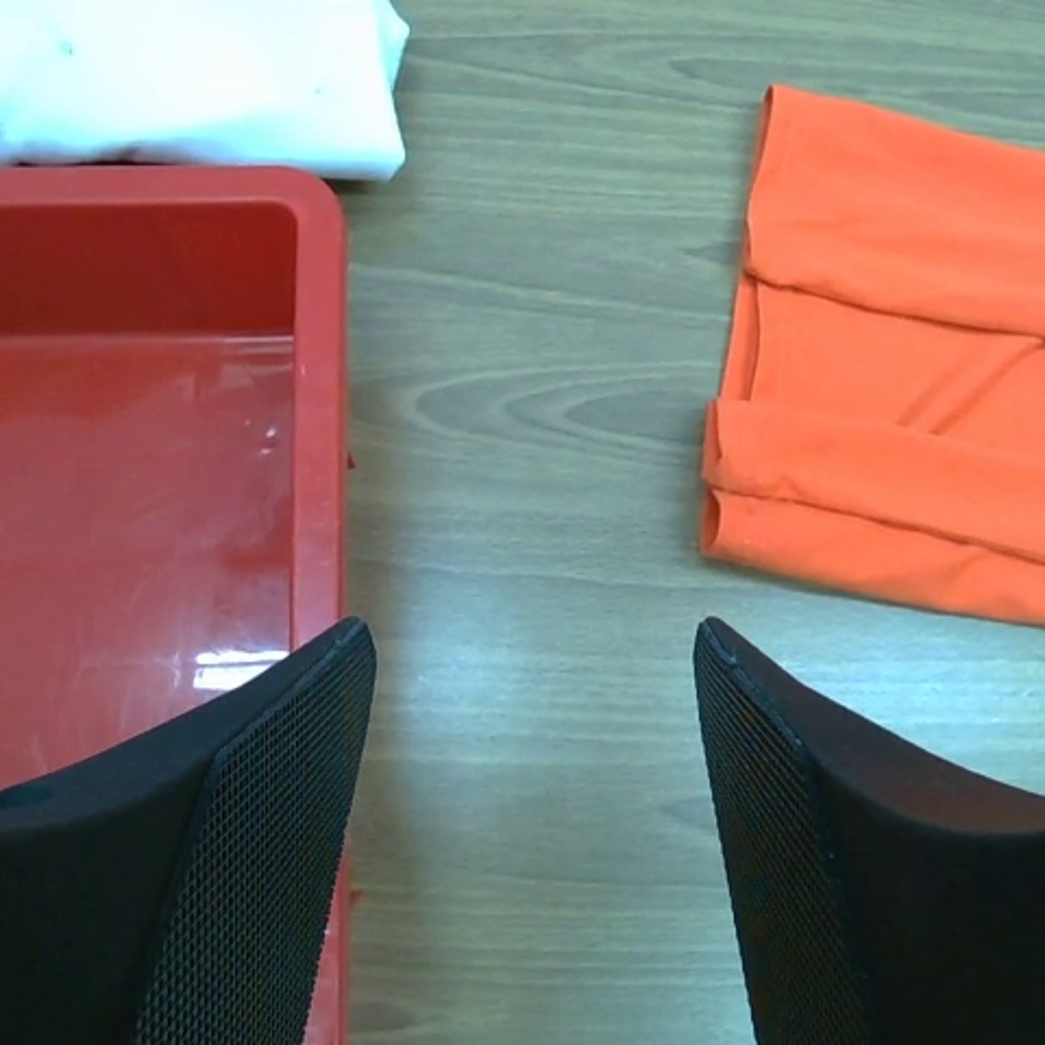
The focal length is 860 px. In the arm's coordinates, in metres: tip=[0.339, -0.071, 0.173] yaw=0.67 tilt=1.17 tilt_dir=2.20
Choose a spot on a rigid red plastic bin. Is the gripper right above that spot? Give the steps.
Rigid red plastic bin: at (107, 386)
Where the gripper would land: (507, 717)
Offset right in the picture ≈ -0.150 m
Offset up in the picture ≈ 0.117 m
Picture right, in the arm's axes = (cos(yaw), sin(yaw)) = (cos(0.67), sin(0.67)) = (0.784, 0.621)
Picture up, in the arm's axes = (-sin(yaw), cos(yaw)) = (-0.621, 0.784)
Move = offset right * picture right + offset up * picture up = -0.150 * (0.784, 0.621) + 0.117 * (-0.621, 0.784) = (-0.190, -0.001) m
New position = tip + move = (0.339, -0.071) + (-0.190, -0.001) = (0.149, -0.072) m
Length of the move = sqrt((-0.190)^2 + (-0.001)^2) = 0.190 m
Lined up (within 0.02 m)? 0.190 >= 0.02, so no
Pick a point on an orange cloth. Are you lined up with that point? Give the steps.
Orange cloth: at (982, 412)
Where the gripper would land: (507, 717)
Offset right in the picture ≈ 0.187 m
Offset up in the picture ≈ 0.121 m
Picture right, in the arm's axes = (cos(yaw), sin(yaw)) = (cos(0.67), sin(0.67)) = (0.784, 0.621)
Picture up, in the arm's axes = (-sin(yaw), cos(yaw)) = (-0.621, 0.784)
Move = offset right * picture right + offset up * picture up = 0.187 * (0.784, 0.621) + 0.121 * (-0.621, 0.784) = (0.071, 0.211) m
New position = tip + move = (0.339, -0.071) + (0.071, 0.211) = (0.410, 0.140) m
Length of the move = sqrt(0.071^2 + 0.211^2) = 0.223 m
Lined up (within 0.02 m)? 0.223 >= 0.02, so no
